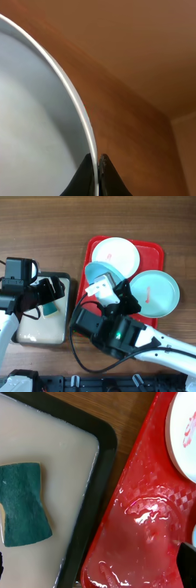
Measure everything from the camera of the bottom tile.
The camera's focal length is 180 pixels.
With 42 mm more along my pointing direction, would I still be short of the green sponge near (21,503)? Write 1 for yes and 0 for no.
1
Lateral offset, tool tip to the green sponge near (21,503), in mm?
Left by 75 mm.
